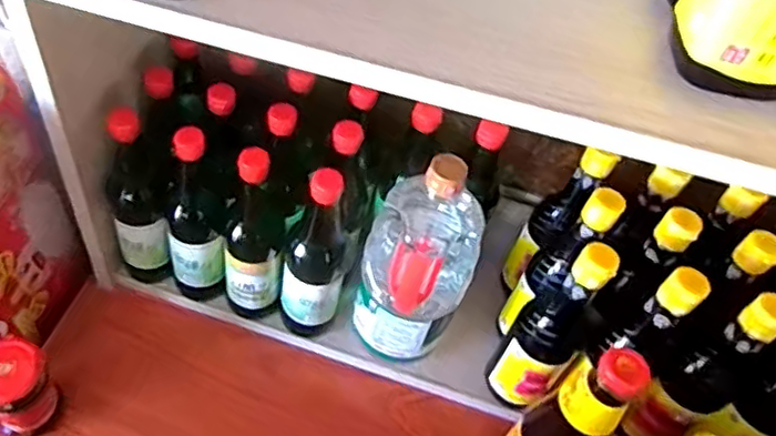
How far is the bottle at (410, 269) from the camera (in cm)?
67.4
